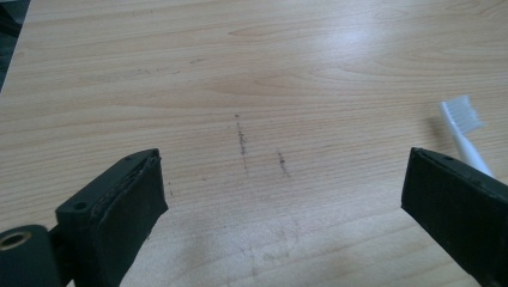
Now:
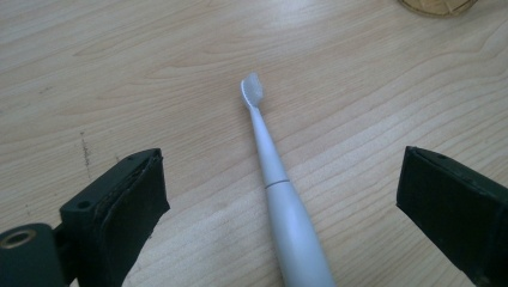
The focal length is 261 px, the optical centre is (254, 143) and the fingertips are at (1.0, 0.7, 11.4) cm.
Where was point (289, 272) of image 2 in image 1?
out of view
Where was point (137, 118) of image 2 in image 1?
[302, 115]
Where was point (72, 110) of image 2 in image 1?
[226, 88]
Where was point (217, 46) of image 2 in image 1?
[390, 59]
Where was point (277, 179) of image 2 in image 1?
out of view
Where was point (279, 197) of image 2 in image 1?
out of view
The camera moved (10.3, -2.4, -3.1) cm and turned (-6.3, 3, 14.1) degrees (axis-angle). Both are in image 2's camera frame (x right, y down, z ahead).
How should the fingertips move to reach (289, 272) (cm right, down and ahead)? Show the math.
Match in image 1: out of view, so can't triangulate
Depth ≈ 13.4 cm
Right of the camera = (x − centre x) × depth ÷ focal length = (289 − 254) × 13.4 ÷ 261 = 1.8 cm
Down from the camera = (y − centre y) × depth ÷ focal length = (272 − 143) × 13.4 ÷ 261 = 6.6 cm
Offset = (right, down, depth) − fingertips = (1.8, 6.6, 13.4) − (1.0, 0.7, 11.4) = (0.8, 5.9, 2.0) cm
Between the fingers? no
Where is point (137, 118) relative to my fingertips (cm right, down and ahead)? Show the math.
Match in image 1: (302, 115)
Lens distortion: small
With the camera's turn undone = (302, 115) rotated by (6.3, -3, -14.1) degrees = (277, 77)
Disparity in x = 277 − 137 = 140 px
Pixels from centre = 277 − 254 = 23 px
Depth = (focal length × move right − pixels from centre × move ahead) ÷ disparity = (261 × 10.3 − 23 × (-3.1)) ÷ 140 = (2688.3 − (-71.3)) ÷ 140 = 2759.6 ÷ 140 = 19.7 cm
Right of the camera = (x − centre x) × depth ÷ focal length = (137 − 254) × 19.7 ÷ 261 = -8.8 cm
Down from the camera = (y − centre y) × depth ÷ focal length = (118 − 143) × 19.7 ÷ 261 = -1.9 cm
Offset = (right, down, depth) − fingertips = (-8.8, -1.9, 19.7) − (1.0, 0.7, 11.4) = (-9.8, -2.6, 8.3) cm
Between the fingers? no
